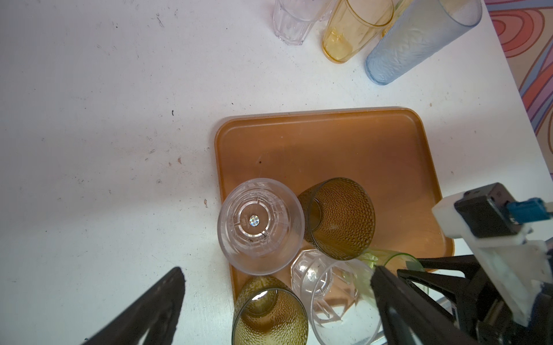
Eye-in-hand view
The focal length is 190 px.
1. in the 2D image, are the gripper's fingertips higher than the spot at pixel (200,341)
yes
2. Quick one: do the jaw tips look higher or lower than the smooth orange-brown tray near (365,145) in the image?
lower
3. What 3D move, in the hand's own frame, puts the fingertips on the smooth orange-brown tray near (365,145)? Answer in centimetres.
15.7 cm to the right / 2.9 cm down / 25.6 cm forward
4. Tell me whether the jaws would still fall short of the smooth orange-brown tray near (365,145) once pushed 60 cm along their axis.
no
